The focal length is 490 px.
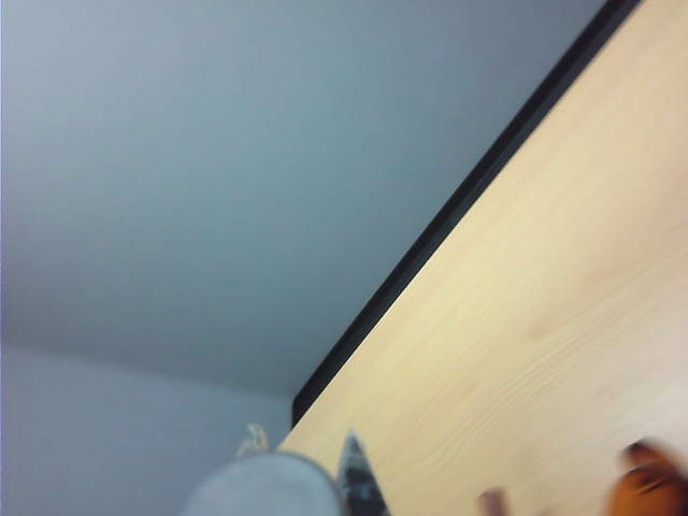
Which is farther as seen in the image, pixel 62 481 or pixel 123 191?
pixel 62 481

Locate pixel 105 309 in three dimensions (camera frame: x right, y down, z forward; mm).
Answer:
(-1010, 218, 2032)

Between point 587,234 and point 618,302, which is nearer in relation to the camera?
point 618,302

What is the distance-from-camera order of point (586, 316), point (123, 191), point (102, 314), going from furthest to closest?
point (102, 314), point (123, 191), point (586, 316)

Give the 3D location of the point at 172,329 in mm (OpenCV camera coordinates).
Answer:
(-788, 324, 2176)

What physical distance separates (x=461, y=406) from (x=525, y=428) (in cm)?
8.7

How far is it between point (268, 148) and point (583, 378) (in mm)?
1427

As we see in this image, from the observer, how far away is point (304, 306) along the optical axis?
2229mm

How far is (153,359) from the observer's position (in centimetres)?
228.3

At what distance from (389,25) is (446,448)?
1288mm

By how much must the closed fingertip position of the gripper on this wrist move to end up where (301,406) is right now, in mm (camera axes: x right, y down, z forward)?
(-258, 790, 2596)

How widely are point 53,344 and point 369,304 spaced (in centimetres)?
138.6

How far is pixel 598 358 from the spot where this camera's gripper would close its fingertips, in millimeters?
337

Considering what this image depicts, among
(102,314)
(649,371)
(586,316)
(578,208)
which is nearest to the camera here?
(649,371)

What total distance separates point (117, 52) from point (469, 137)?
1.145 meters

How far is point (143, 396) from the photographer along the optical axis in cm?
227.3

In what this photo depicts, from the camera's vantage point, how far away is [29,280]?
73.89 inches

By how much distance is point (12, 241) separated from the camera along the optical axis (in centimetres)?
176.0

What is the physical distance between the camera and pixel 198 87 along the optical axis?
1.474 metres

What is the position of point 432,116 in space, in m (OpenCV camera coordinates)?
(0.280, -0.475, 1.662)

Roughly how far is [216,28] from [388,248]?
105.9 centimetres

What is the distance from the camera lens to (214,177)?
169.3cm

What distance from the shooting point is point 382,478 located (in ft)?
1.901

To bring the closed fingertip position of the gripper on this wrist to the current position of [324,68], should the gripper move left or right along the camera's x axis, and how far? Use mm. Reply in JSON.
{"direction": "left", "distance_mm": 70}

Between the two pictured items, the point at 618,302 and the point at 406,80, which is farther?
the point at 406,80

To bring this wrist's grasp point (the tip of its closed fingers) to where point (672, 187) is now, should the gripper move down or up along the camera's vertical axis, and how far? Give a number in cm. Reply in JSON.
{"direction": "up", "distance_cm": 8.7}

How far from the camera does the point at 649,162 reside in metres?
0.379
